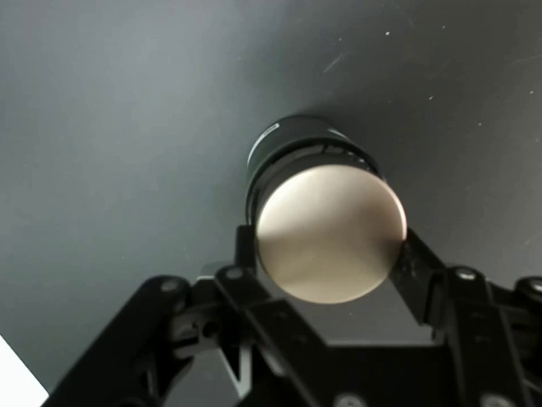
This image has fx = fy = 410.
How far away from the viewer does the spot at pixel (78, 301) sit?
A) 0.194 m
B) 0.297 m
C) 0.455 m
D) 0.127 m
B) 0.297 m
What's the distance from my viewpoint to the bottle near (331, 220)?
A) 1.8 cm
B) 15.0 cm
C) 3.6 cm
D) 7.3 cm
B) 15.0 cm
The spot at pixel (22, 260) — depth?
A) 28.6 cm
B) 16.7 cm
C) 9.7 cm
A) 28.6 cm
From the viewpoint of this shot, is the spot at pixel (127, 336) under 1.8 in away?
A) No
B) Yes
A) No
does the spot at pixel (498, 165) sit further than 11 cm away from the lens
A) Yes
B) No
A) Yes
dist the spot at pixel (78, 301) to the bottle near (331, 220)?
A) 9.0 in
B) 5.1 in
A) 9.0 in
